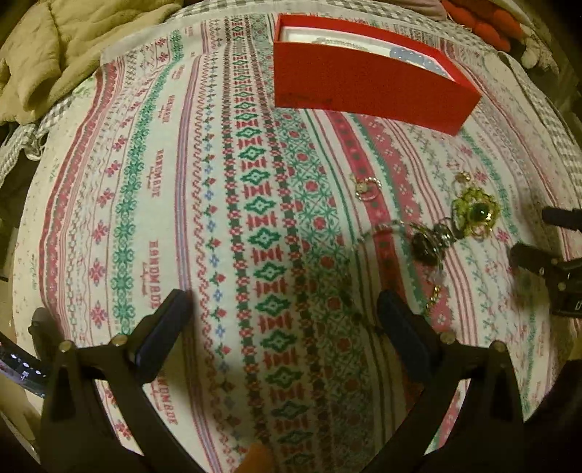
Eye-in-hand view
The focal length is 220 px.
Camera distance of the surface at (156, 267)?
~0.113 metres
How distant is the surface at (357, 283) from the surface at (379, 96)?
~0.138 metres
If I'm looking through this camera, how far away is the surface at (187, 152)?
~0.138 metres
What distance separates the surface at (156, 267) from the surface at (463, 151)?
~0.258 metres
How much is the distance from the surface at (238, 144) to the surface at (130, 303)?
~0.121 metres
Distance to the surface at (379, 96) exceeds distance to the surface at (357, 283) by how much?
~0.029 metres
